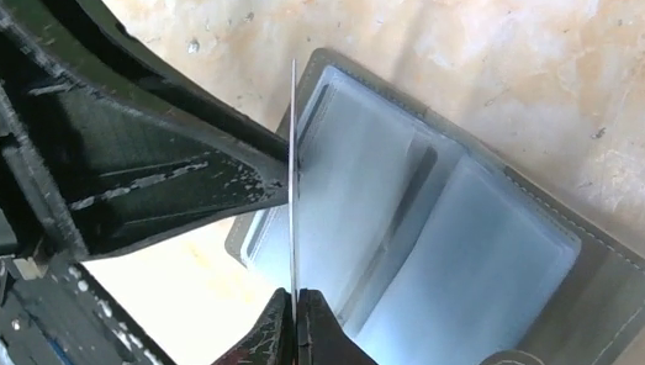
1. Find the real distance, not the image one, between the surface at (156,26) and the surface at (323,249). Tell me briefly.
Around 181 millimeters, point to point.
2. Camera-wise, the surface at (323,249) or the surface at (94,269), which is closer? Tell me briefly.
I'd say the surface at (323,249).
3. In this photo, does the surface at (128,352) lie less than 800 millimeters from the point the shot was taken from?
Yes
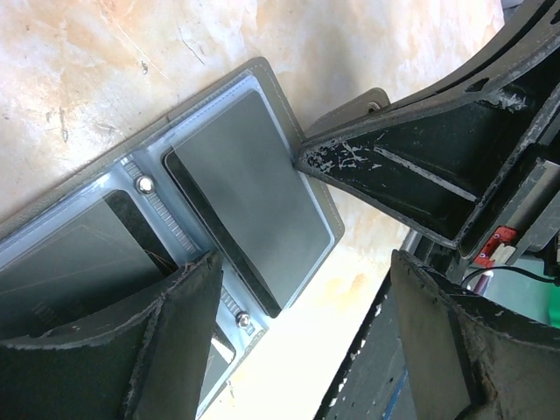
4. Find the real distance, not the image one, between the surface at (218,328) and the surface at (232,298). Tell me briefly.
Around 13 millimeters, point to point.
5. Camera-wise, the surface at (334,32) or the surface at (232,298), which is closer? Tell me briefly.
I'd say the surface at (232,298).
6. In this photo, does the surface at (334,206) lie less than 90 millimeters from the point the shot was taken from?
No
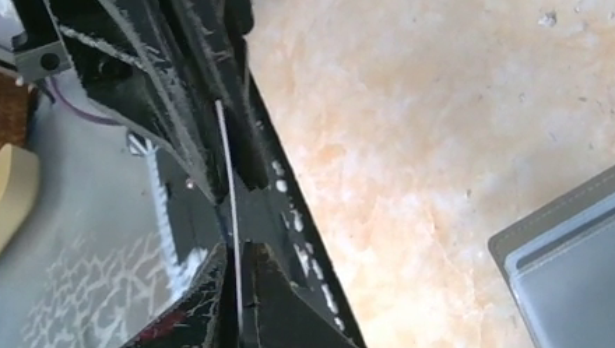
7. Find the real distance, not the image one, between the surface at (540,330) and the surface at (310,112). Tell me briefly.
Around 212 millimeters, point to point.
8. Camera-wise, the surface at (115,73) or the surface at (540,330), which is closer? Tell me briefly.
I'd say the surface at (115,73).
9. In this photo, does the surface at (509,35) lie less than 520 millimeters from the point the shot was taken from?
Yes
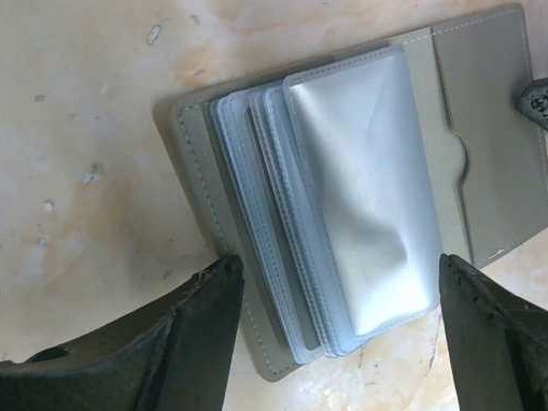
10. Find the real distance, not the image one, between the surface at (198,265) and the surface at (306,44). Tell me briefly.
Around 82 millimeters, point to point.
11. In this photo, does the surface at (486,410) lie less than 40 millimeters from the point the shot was taken from?
No
